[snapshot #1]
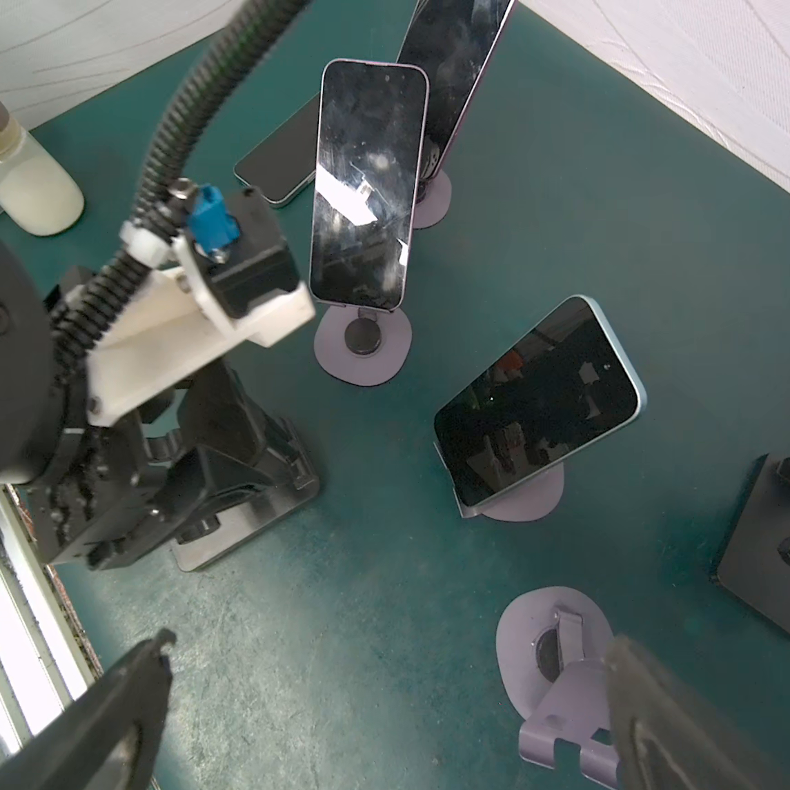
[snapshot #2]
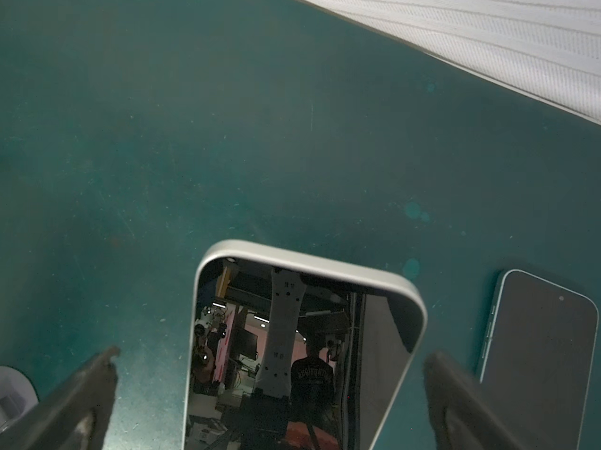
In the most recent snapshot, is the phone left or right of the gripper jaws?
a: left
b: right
b
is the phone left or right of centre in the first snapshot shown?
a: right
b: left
a
